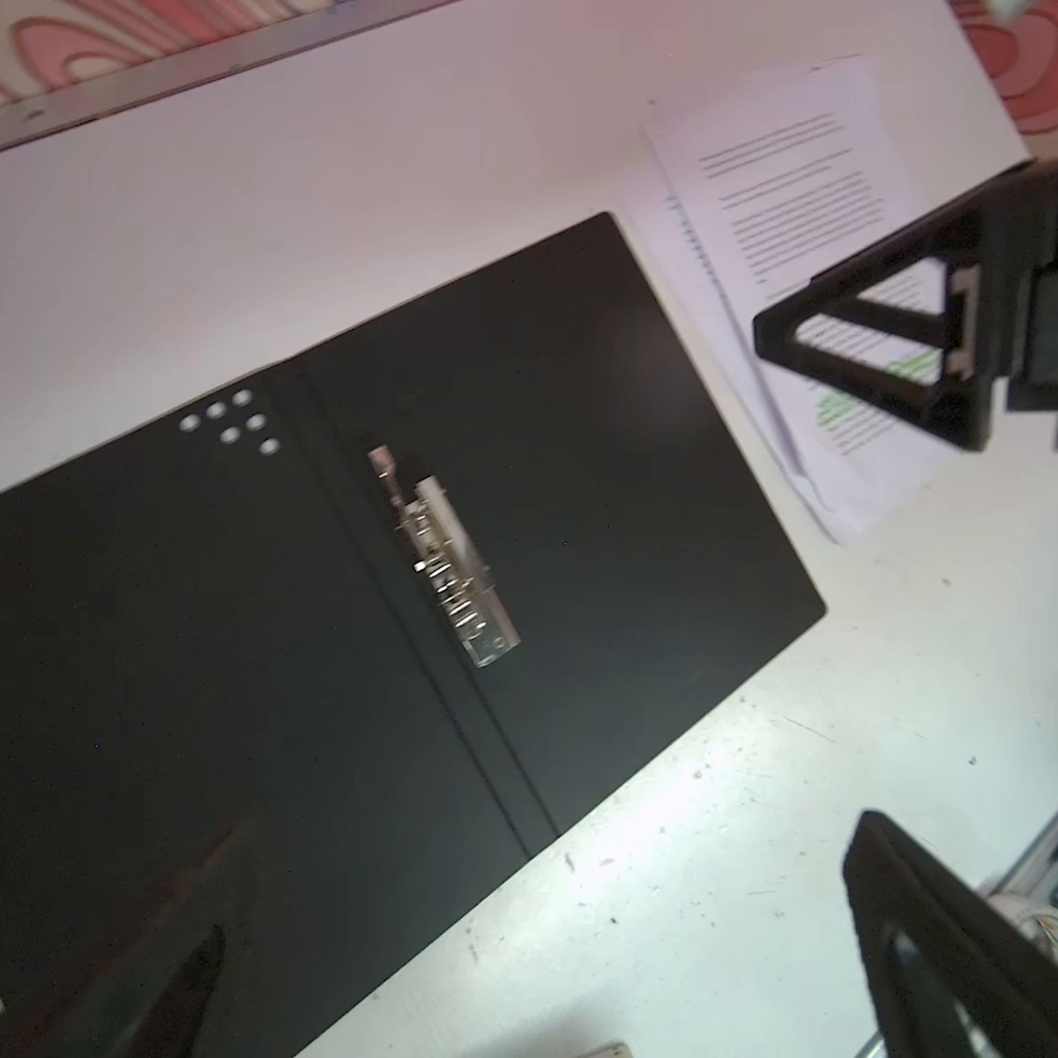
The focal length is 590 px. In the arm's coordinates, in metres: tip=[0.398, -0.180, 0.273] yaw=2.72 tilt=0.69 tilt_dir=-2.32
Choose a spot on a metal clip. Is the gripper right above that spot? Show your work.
Metal clip: at (453, 567)
Going straight down, the gripper lands at: (422, 700)
Gap right in the image ≈ 0.016 m
Gap up in the image ≈ 0.072 m
Image right, in the arm's axes = (cos(yaw), sin(yaw)) = (cos(2.72), sin(2.72)) = (-0.912, 0.409)
Image up, in the arm's axes = (-sin(yaw), cos(yaw)) = (-0.409, -0.912)
Move = gap right × image right + gap up × image up = 0.016 × (-0.912, 0.409) + 0.072 × (-0.409, -0.912) = (-0.044, -0.059) m
New position = tip + move = (0.398, -0.180) + (-0.044, -0.059) = (0.354, -0.239) m
Length of the move = √((-0.044)² + (-0.059)²) = 0.074 m
Lined up (within 0.02 m)? 0.074 ≥ 0.02, so no
